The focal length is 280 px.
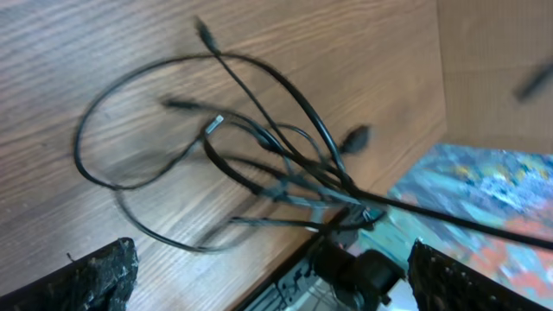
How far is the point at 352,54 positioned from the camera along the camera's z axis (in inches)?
20.49

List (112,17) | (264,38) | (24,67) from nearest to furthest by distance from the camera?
(24,67) → (112,17) → (264,38)

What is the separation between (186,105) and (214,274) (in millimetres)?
254

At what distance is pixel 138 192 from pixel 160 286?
0.451 ft

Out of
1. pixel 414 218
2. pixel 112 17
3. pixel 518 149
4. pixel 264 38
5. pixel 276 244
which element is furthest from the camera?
pixel 414 218

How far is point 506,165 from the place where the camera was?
752 millimetres

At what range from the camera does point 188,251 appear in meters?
0.39

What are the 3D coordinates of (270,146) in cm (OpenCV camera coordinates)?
(-1.2, -1.5, 44.3)

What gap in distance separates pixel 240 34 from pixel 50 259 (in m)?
0.35

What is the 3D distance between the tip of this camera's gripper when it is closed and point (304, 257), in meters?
0.43

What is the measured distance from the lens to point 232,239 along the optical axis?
17.02 inches

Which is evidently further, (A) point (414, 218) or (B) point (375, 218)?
(A) point (414, 218)

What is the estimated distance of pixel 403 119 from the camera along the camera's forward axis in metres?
0.66

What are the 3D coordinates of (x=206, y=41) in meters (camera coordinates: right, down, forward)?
(-0.090, -0.146, 0.358)

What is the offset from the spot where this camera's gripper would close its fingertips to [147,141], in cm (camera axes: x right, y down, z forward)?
(-15.5, -5.1, 24.1)

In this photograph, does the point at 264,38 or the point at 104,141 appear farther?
the point at 264,38

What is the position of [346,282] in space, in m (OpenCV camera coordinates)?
(0.103, 0.189, 0.419)

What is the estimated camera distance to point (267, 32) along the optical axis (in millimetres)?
408

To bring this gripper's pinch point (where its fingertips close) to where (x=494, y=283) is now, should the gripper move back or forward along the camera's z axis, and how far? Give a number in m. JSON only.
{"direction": "back", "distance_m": 0.029}

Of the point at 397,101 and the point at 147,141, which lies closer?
the point at 147,141

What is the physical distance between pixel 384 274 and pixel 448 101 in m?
0.57

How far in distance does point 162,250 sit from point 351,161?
1.244ft

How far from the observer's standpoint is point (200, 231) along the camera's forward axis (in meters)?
0.40

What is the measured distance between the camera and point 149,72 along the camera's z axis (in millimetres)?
325

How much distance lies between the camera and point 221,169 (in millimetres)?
402

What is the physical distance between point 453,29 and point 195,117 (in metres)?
0.65

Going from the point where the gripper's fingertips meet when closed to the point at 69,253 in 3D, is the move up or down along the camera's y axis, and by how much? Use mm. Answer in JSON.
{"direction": "down", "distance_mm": 75}
